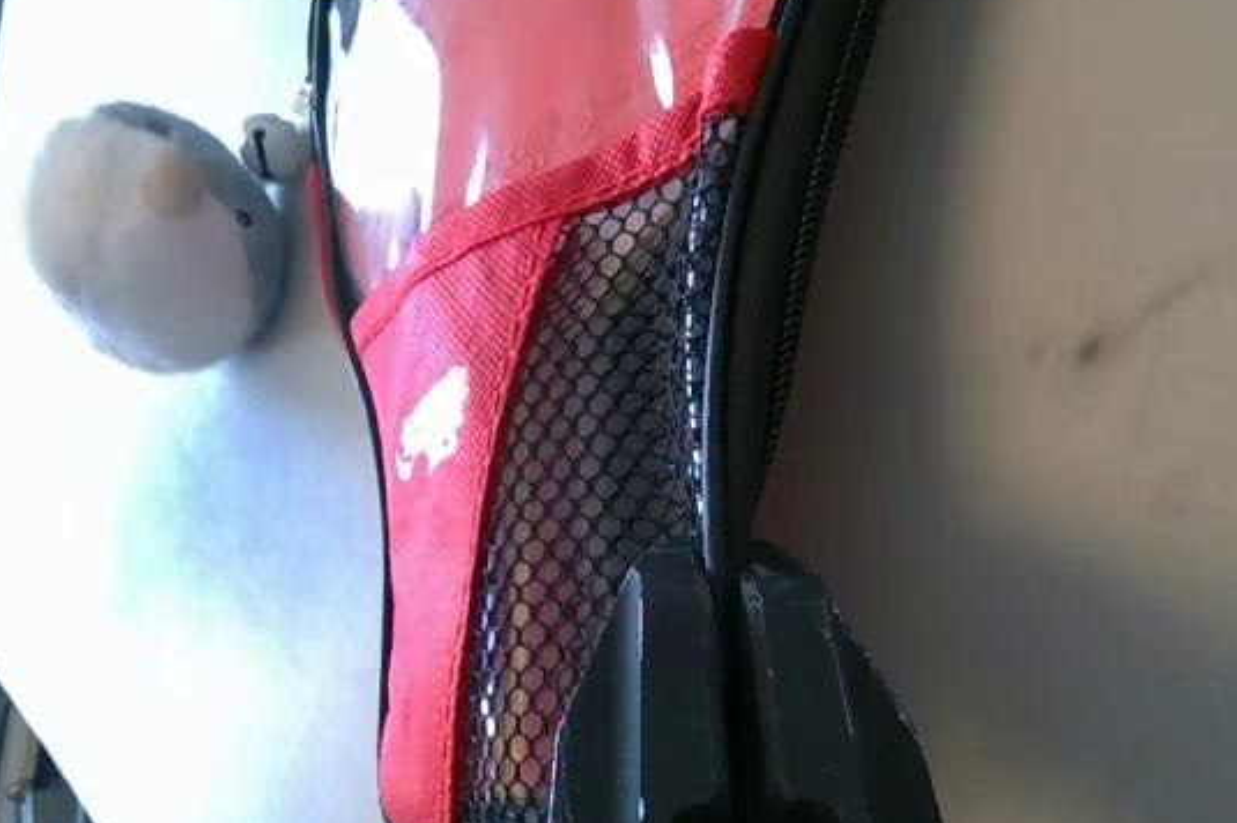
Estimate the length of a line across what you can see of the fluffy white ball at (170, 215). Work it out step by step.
Real size ≈ 6.7 cm
Endpoints: (83, 329), (225, 146)
Size in the image = sqrt((225 - 83)^2 + (329 - 146)^2) = 232 px
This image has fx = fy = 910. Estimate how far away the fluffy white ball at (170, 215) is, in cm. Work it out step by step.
Distance from the camera = focal length * real size / size in the image = 910 * 6.7 / 232 = 26.3 cm
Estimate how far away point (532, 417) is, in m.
0.142
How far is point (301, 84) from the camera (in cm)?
28.5
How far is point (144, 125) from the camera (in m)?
0.249
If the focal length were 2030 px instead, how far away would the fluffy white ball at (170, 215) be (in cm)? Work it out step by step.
Distance from the camera = focal length * real size / size in the image = 2030 * 6.7 / 232 = 58.6 cm
